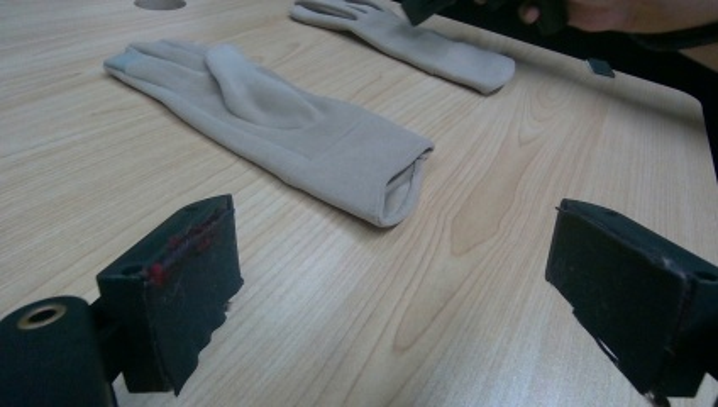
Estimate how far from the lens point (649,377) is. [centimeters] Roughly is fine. 7 cm.
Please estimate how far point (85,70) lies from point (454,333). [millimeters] 302 mm or so.
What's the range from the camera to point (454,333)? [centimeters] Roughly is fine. The depth is 14 cm.
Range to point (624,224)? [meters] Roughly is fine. Looks like 0.08 m.
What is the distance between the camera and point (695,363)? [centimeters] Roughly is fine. The depth is 6 cm.
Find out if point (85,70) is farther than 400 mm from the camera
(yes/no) no
